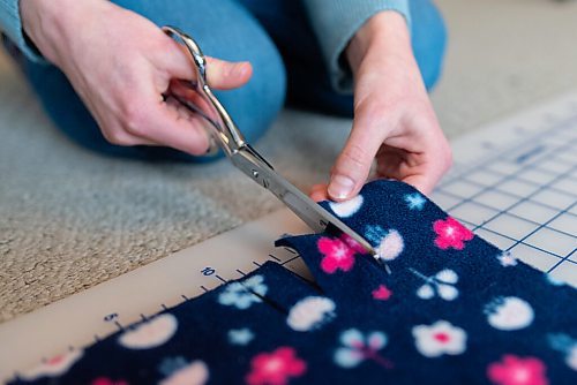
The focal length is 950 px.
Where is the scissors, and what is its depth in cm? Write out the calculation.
Position in the image: (248, 153)
Edges: (163, 29), (380, 262)
Apparent size = √((380 − 163)² + (262 − 29)²) = 318 px
Actual size ≈ 19.5 cm
Depth = focal length × actual size / apparent size = 950 × 19.5 / 318 = 58.3 cm
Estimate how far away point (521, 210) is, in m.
0.64
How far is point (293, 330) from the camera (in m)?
0.49
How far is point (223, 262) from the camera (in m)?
0.58
